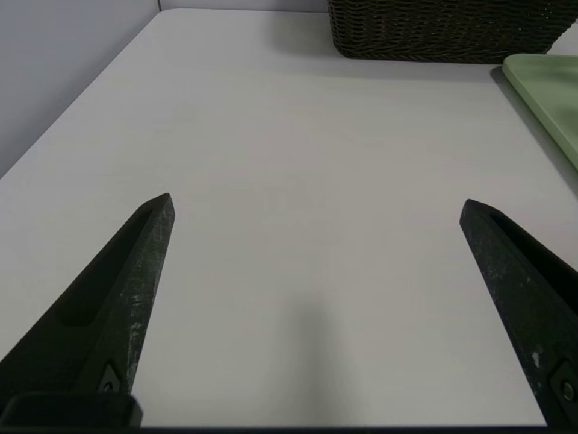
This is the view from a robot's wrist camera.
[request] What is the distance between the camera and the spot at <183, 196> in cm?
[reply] About 26.7 cm.
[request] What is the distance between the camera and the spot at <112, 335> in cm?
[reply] About 7.5 cm.
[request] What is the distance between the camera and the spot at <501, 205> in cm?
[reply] About 26.5 cm.
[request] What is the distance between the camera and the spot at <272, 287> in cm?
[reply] About 21.3 cm.
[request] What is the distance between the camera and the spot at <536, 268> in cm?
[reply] About 9.2 cm.
